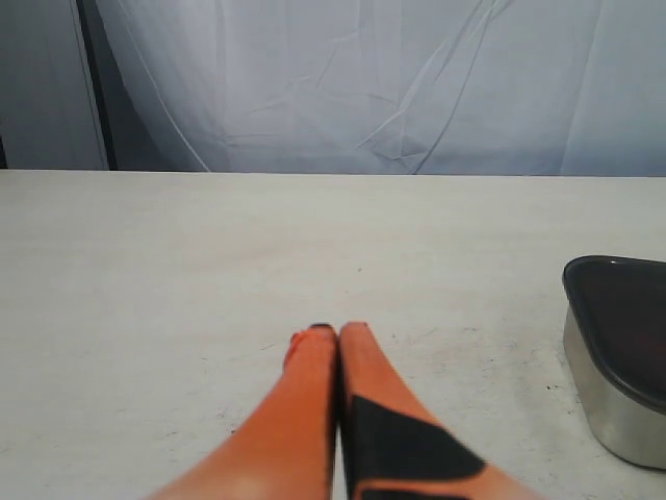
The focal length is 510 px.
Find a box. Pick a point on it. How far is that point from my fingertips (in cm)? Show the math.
Where the fingertips would meet: pixel (338, 363), depth ≈ 12.0 cm
Box: pixel (619, 417), depth ≈ 31.4 cm
Forward = object depth − fingertip depth = 31.4 − 12.0 = 19.4 cm
Right of the fingertips ≈ 17.4 cm
Down from the fingertips ≈ 8.4 cm
Distance = √(forward² + right² + down²) = √(19.4² + 17.4² + 8.4²) = 27.4 cm
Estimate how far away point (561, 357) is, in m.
0.406
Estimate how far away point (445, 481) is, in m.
0.061
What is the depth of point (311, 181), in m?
0.681
